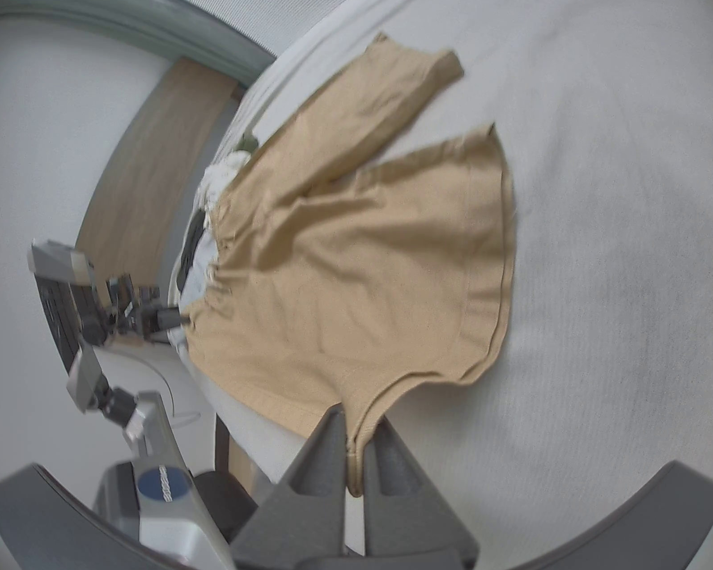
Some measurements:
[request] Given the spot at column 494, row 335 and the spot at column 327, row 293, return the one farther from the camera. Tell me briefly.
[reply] The spot at column 327, row 293 is the more distant one.
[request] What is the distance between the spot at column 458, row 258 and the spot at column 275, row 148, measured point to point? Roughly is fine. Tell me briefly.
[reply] Estimated: 0.35 m.
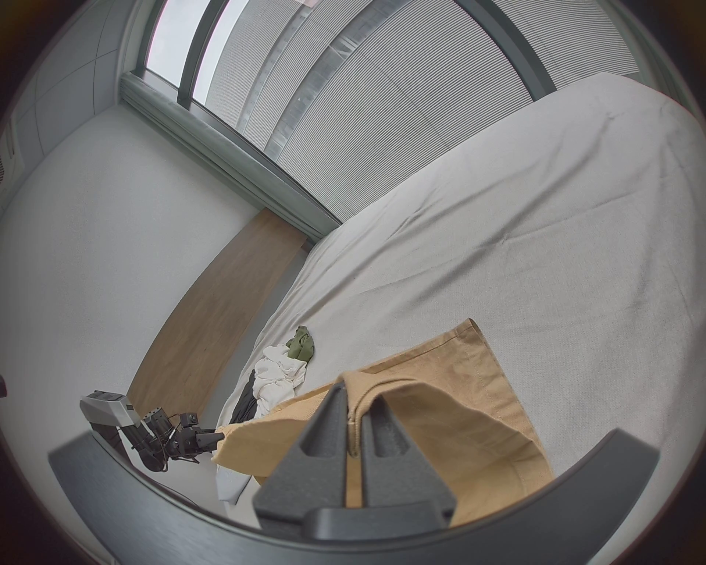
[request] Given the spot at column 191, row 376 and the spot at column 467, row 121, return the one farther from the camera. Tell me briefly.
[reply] The spot at column 191, row 376 is the more distant one.
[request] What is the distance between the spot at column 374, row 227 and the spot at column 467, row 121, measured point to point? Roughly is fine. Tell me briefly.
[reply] Estimated: 0.67 m.
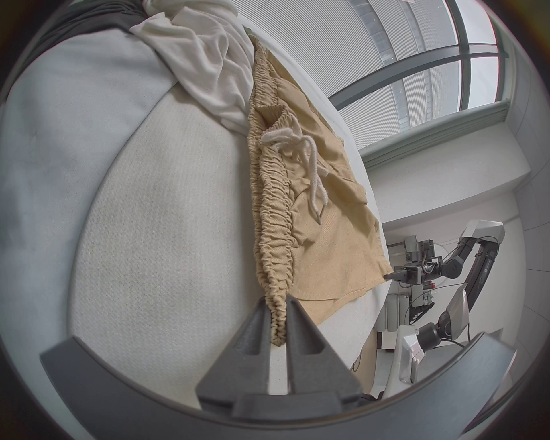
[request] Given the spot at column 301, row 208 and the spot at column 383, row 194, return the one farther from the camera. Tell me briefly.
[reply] The spot at column 383, row 194 is the more distant one.
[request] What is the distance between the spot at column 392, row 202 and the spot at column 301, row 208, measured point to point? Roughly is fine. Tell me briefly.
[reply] Estimated: 2.15 m.
